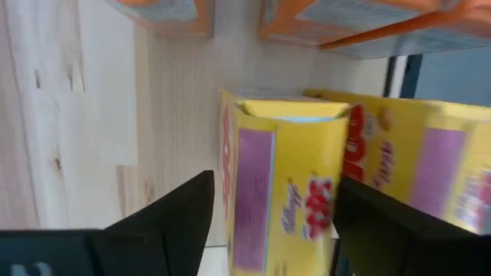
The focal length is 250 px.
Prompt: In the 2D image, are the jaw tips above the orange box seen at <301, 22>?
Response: no

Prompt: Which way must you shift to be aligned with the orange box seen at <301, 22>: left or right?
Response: right

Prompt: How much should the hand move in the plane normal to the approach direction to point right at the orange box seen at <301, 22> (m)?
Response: right by 0.016 m, up by 0.066 m

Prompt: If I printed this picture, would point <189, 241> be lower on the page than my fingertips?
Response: yes

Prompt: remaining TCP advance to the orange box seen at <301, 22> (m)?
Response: approx. 0.038 m

